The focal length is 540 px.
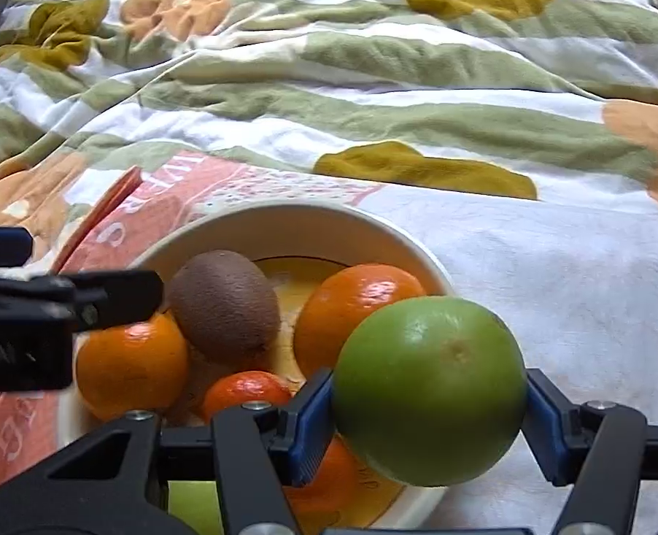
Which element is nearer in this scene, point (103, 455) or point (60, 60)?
point (103, 455)

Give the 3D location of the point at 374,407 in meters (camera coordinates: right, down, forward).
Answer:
(0.009, 0.031, 0.117)

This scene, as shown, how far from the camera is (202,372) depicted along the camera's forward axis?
0.256 meters

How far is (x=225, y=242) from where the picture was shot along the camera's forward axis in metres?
0.294

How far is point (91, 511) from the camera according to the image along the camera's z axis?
0.062m

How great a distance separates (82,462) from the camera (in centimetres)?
8.0

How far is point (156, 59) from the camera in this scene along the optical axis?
0.883 m

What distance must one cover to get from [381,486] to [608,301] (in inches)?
5.60

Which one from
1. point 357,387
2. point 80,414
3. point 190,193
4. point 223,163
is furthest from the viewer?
point 223,163

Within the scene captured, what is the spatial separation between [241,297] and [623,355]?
18.1cm

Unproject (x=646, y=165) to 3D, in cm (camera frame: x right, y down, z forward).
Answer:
(33.4, -10.9, 50.0)

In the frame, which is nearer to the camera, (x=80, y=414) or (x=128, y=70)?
(x=80, y=414)

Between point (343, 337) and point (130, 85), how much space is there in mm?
826

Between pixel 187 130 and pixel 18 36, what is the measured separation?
0.603 metres

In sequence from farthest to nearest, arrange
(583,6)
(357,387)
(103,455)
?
(583,6) > (357,387) > (103,455)

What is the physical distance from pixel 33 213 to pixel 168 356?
0.648 m

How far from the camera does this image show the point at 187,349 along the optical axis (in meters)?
0.248

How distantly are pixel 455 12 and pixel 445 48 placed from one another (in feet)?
0.349

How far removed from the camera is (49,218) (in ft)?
2.367

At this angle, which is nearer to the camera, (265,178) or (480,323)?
(480,323)

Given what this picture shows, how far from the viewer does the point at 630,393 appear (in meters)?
0.213

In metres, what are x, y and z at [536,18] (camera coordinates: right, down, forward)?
(0.281, -0.353, 0.668)

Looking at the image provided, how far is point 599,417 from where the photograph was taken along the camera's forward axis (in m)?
0.091
